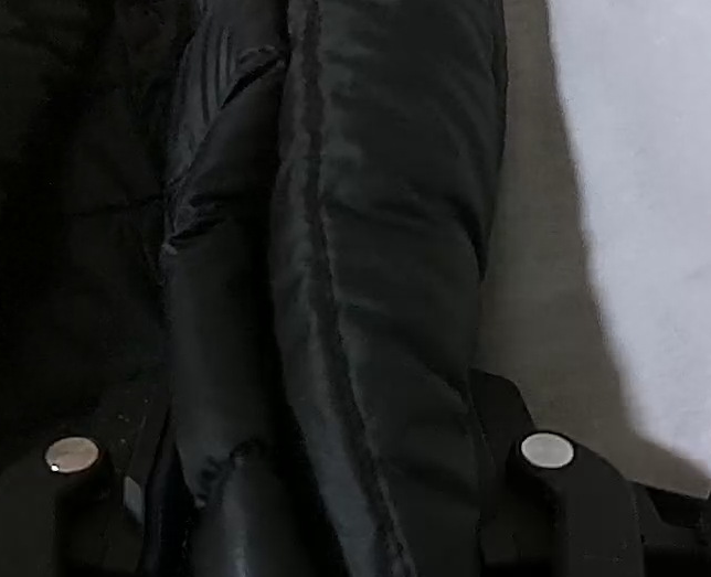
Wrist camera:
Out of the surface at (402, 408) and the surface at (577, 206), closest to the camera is the surface at (402, 408).
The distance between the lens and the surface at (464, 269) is 9.7 cm.
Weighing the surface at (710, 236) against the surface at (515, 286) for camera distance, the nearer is the surface at (710, 236).
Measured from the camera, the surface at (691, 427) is 8.4 cm away.
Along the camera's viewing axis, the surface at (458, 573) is 7.1 cm out.
